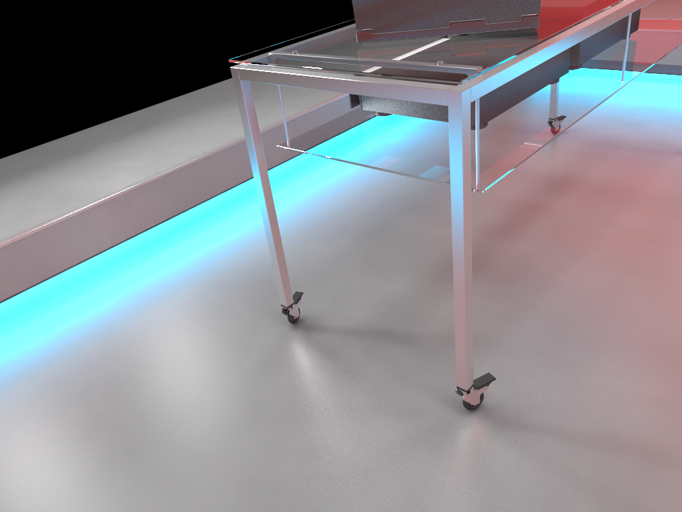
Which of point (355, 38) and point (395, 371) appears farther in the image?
point (395, 371)

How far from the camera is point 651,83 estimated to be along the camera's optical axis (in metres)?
2.89

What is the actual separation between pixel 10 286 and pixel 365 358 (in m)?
1.03

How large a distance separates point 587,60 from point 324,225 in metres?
0.94

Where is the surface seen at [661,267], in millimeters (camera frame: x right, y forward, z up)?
(859, 1583, -29)

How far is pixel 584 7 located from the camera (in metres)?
1.22

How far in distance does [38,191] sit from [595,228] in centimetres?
177

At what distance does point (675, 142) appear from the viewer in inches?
89.0

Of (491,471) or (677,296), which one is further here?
(677,296)

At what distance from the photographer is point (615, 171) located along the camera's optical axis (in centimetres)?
211

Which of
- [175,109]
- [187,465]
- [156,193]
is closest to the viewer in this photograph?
[187,465]

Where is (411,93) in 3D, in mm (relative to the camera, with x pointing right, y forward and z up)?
(111, 936, 258)

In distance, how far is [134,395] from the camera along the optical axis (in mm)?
1401

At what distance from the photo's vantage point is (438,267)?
1712 mm

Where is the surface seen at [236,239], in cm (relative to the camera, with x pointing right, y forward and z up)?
(-36, 202, 6)

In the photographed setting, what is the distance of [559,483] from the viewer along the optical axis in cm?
106

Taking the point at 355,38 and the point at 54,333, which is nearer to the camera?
the point at 355,38

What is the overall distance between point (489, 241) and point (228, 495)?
1079 mm

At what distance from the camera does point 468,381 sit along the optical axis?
117 cm

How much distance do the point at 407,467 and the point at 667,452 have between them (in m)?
0.48

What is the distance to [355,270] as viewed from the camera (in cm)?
176

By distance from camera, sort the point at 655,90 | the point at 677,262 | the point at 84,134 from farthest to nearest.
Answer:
the point at 655,90 > the point at 84,134 > the point at 677,262

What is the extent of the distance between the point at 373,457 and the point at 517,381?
1.20 ft
